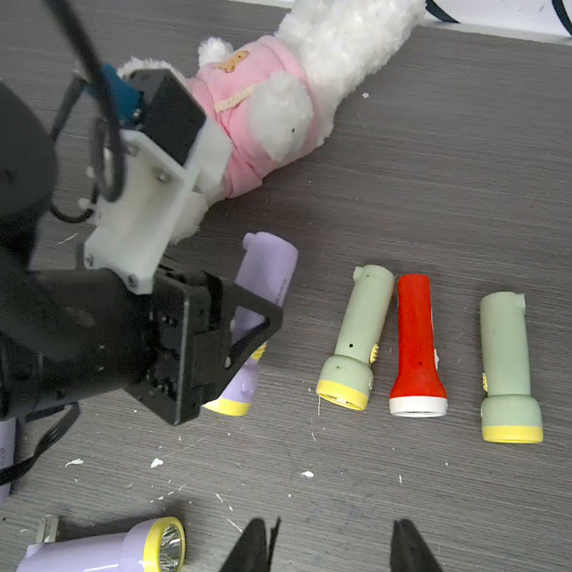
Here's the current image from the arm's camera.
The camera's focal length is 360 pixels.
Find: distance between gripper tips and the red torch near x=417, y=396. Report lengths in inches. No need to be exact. Approximately 8 inches.
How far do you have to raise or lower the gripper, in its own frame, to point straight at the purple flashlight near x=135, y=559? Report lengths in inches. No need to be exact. 7 inches down.
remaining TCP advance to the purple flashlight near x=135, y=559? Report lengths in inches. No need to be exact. Approximately 4 inches.
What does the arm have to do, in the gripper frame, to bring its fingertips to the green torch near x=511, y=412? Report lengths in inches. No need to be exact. 5 inches to the right, 4 inches down, 7 inches forward.
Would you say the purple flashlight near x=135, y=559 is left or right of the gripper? Left.
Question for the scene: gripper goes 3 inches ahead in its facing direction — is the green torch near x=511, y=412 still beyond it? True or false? True.
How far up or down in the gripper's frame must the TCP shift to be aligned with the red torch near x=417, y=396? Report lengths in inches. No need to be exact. 3 inches down.
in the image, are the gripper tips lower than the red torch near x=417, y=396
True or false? True.
